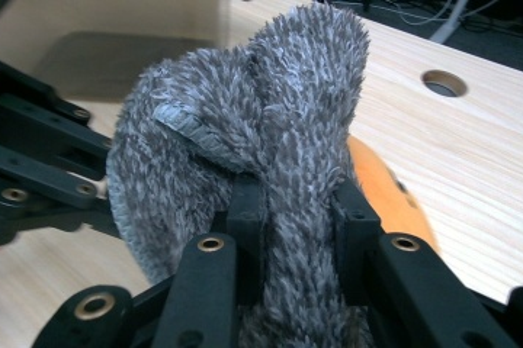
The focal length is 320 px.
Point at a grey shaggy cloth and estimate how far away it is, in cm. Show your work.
Location: (243, 109)
Endpoints: (108, 176), (353, 175)
Size in the image = sqrt((353 - 108)**2 + (176 - 175)**2) = 245 px
True size ~ 7.4 cm
Distance = focal length * true size / size in the image = 320 * 7.4 / 245 = 9.7 cm
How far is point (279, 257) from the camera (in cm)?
7.8
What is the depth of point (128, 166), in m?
0.093
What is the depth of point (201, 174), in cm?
9.5
